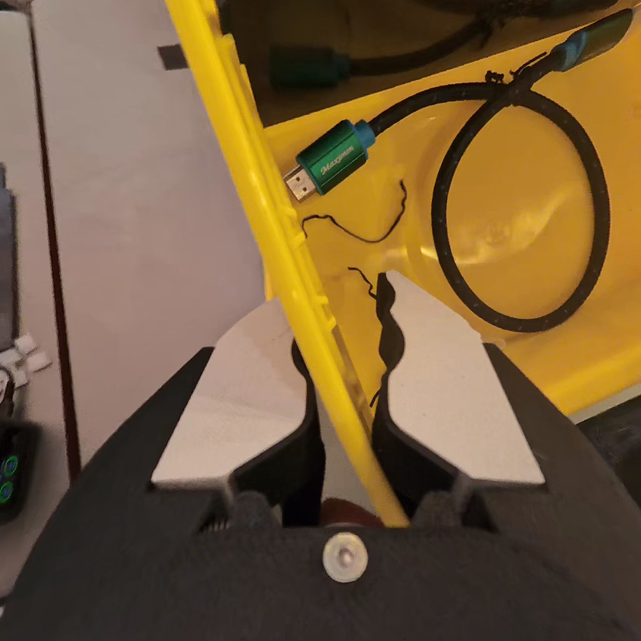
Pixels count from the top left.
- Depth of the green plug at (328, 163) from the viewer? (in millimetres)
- Its depth is about 141 millimetres.
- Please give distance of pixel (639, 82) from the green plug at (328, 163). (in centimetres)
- Just about 16.3 centimetres.
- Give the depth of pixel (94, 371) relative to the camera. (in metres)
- Looks like 0.336 metres.
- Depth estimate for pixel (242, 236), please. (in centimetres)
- I'd estimate 39.3 centimetres.
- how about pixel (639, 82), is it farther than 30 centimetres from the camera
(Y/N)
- N
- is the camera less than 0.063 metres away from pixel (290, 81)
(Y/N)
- N
